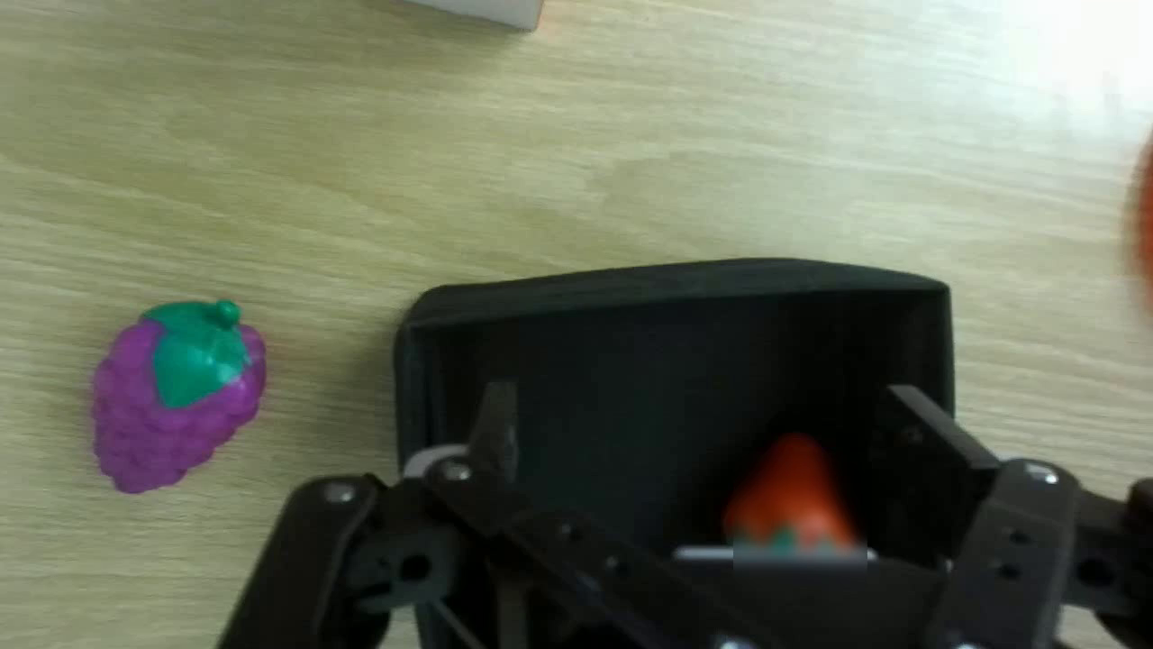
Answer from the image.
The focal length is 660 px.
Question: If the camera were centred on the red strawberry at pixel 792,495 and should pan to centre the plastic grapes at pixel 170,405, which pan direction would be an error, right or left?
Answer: Right.

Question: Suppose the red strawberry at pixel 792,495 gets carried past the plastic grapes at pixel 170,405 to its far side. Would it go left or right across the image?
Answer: Left.

